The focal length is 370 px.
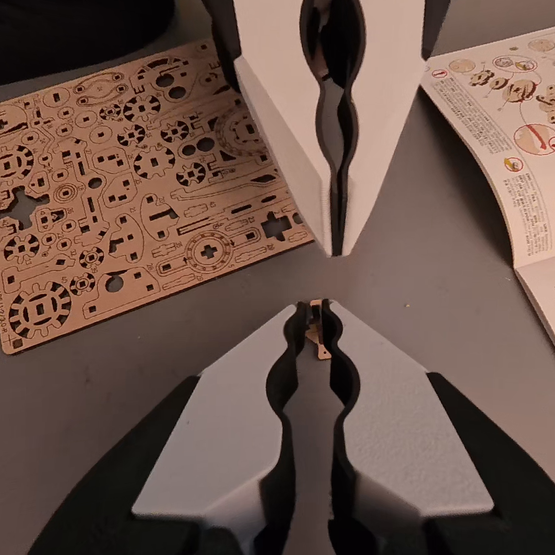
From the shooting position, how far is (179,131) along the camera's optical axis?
237 millimetres

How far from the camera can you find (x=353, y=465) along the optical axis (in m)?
0.07

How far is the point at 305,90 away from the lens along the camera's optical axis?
0.12 m

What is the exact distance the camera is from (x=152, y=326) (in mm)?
186

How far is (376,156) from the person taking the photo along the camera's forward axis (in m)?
0.12

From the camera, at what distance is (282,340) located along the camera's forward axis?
4.23 inches

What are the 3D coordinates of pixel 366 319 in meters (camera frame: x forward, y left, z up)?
(0.172, -0.044, -0.021)

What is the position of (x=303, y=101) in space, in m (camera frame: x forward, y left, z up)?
(0.123, -0.010, 0.052)

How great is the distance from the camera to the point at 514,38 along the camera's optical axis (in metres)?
0.24

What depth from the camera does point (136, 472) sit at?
6.9 centimetres

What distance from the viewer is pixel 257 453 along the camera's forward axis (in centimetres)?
7.0

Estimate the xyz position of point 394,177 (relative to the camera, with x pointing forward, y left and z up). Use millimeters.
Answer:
(208, -67, 53)
